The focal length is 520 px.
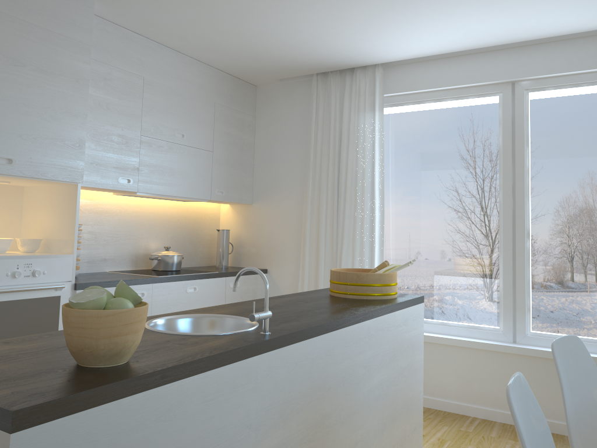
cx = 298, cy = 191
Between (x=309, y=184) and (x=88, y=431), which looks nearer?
(x=88, y=431)

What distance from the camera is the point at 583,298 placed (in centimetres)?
353

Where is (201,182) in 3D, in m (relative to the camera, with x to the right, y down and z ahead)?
(-0.81, -0.07, 4.32)

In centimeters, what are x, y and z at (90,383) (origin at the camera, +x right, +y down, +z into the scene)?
(-45, 41, 111)

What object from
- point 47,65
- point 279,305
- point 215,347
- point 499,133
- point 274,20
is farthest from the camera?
point 499,133

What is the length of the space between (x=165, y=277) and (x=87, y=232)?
70 centimetres

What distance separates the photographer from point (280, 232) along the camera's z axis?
15.6 feet

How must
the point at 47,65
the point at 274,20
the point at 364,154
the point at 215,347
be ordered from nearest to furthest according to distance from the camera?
1. the point at 215,347
2. the point at 47,65
3. the point at 274,20
4. the point at 364,154

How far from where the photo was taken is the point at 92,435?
1069 millimetres

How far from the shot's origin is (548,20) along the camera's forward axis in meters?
3.34

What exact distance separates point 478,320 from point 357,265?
1001 mm

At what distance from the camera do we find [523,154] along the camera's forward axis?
3.78 m

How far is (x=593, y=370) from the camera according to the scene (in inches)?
84.1

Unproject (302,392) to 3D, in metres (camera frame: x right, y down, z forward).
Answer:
(0.02, 0.70, 1.79)

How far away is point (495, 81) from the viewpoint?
153 inches

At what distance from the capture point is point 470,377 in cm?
378

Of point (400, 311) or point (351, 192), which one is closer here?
point (400, 311)

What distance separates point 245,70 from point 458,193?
209cm

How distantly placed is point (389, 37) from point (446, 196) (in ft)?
4.32

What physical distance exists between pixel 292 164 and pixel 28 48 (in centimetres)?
244

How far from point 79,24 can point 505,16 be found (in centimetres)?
265

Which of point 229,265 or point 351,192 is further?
point 229,265

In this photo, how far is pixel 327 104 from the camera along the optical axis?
453cm
